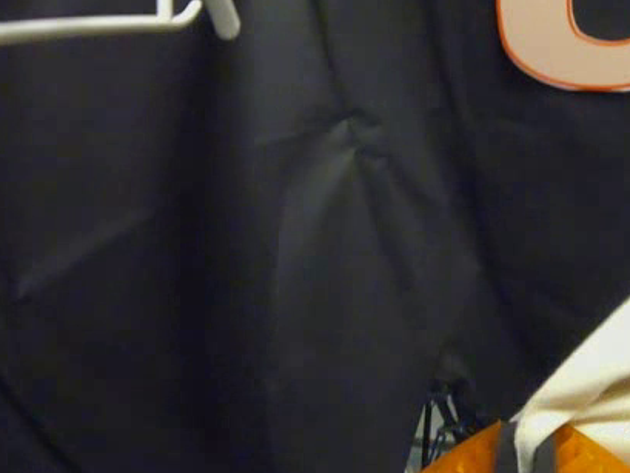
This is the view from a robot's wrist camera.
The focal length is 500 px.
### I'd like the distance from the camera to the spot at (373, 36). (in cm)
67.9 cm.

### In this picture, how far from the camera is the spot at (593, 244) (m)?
0.574 m.

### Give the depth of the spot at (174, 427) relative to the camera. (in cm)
57.3 cm.

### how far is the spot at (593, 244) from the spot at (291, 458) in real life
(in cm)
58.8 cm.

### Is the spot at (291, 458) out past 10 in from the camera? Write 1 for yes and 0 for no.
1

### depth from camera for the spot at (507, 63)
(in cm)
57.4 cm.

